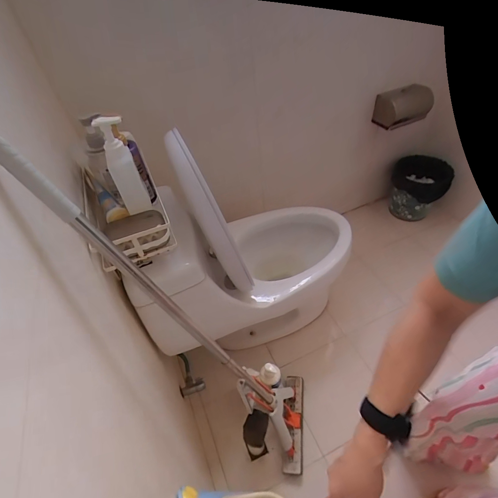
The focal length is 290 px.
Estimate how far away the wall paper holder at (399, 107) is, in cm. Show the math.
Opposite edges: (371, 117), (434, 99)
Physical span ≈ 28.4 cm
Apparent span = √((434 - 371)² + (117 - 99)²) = 66 px
Distance from the camera = focal length × physical span / apparent span = 290 × 28.4 / 66 = 124.8 cm
